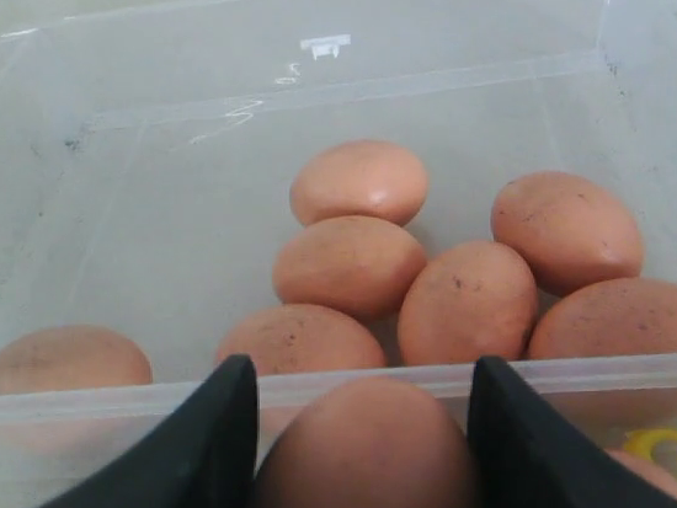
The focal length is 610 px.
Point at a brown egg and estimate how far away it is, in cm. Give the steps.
Location: (571, 229)
Opposite edges: (507, 244), (630, 213)
Span in pixels = sqrt((630 - 507)^2 + (244 - 213)^2) = 127 px
Physical span ≈ 4.3 cm
Distance = focal length * physical span / span in pixels = 610 * 4.3 / 127 = 20.7 cm
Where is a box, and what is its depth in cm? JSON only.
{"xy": [147, 134], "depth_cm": 35.9}
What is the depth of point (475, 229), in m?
0.269
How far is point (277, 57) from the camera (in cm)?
35.0
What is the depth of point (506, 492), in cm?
9.5
